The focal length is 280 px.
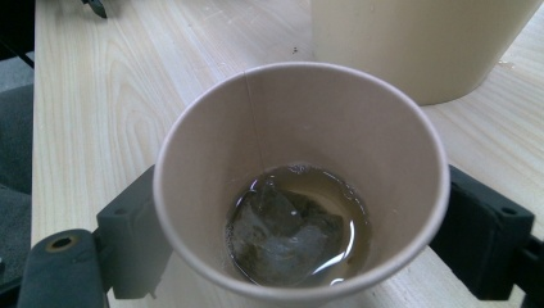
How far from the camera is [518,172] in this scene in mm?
153

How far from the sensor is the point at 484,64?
0.173m

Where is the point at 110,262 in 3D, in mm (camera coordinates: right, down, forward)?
(-36, 24, 62)

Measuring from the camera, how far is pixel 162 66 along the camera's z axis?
24.4 cm

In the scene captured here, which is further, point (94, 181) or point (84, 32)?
point (84, 32)

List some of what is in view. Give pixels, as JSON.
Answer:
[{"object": "wet tea bag", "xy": [289, 234]}, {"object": "cup", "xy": [334, 128]}]

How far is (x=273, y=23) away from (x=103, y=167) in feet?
0.650

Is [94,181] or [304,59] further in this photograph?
[304,59]

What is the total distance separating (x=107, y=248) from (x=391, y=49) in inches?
6.61

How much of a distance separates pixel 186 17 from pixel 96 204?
220 mm

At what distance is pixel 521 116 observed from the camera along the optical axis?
177mm

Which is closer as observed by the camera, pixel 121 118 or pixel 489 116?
pixel 489 116

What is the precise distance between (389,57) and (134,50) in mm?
228

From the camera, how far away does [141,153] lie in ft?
0.607

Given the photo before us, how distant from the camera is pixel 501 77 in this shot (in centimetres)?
19.9

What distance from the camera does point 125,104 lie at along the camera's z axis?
21.7cm

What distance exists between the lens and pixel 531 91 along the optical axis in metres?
0.188

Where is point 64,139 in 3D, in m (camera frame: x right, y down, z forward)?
(-0.149, -0.010, 0.199)
